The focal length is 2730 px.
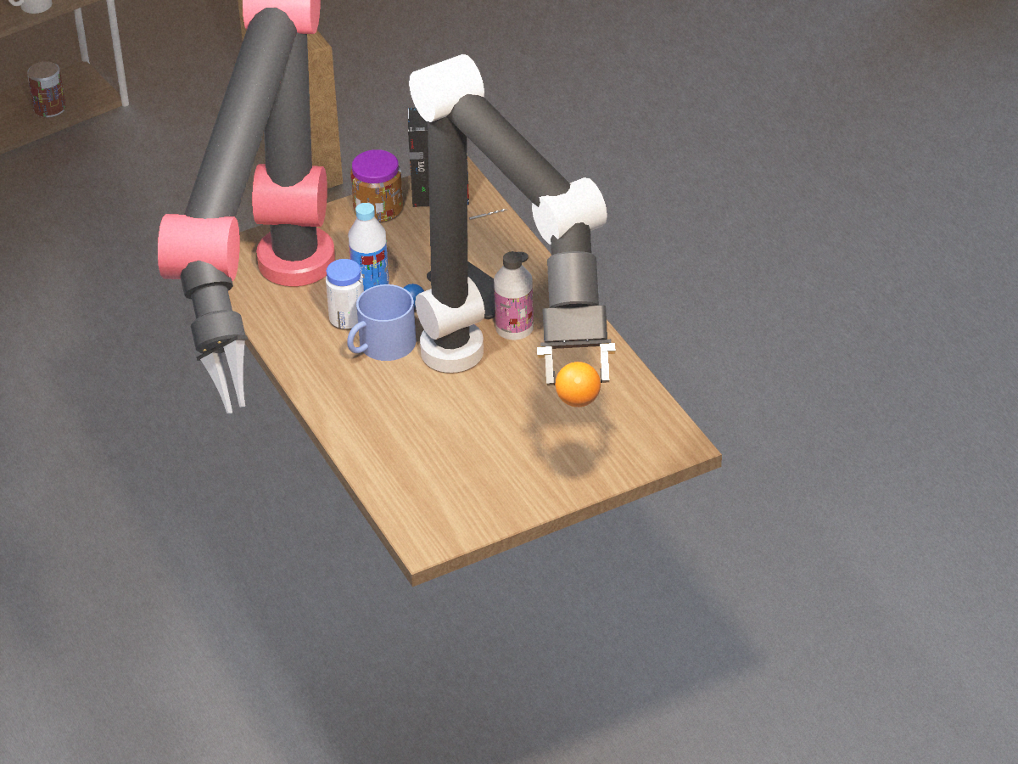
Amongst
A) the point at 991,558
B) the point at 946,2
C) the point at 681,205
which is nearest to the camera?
the point at 991,558

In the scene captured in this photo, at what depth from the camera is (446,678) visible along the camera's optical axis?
4.96 meters

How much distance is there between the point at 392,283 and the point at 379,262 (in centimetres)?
8.5

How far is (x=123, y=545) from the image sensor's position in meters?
5.23

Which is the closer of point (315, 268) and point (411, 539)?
point (411, 539)

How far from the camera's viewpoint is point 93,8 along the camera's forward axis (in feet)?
21.62

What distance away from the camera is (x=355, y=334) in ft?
14.26

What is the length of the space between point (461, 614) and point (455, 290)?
0.98 m

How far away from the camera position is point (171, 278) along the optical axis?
4.18 meters

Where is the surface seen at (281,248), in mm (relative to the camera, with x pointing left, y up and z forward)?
(378, 221, 4521)

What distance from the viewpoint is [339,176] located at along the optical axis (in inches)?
237.41

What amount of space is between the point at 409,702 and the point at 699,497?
752mm

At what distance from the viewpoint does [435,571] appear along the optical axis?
13.328ft

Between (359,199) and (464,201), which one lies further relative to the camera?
(359,199)

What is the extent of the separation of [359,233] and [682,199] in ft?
5.52

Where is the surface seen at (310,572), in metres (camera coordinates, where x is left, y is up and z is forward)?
(0.375, -0.361, 5.164)

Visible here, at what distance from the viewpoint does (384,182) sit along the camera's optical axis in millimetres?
4606
